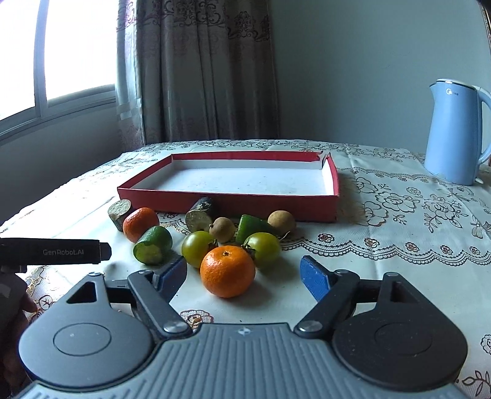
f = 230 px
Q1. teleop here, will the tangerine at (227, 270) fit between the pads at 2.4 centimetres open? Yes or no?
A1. no

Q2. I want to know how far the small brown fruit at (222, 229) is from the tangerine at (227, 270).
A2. around 7.5 centimetres

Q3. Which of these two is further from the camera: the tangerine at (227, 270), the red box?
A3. the red box

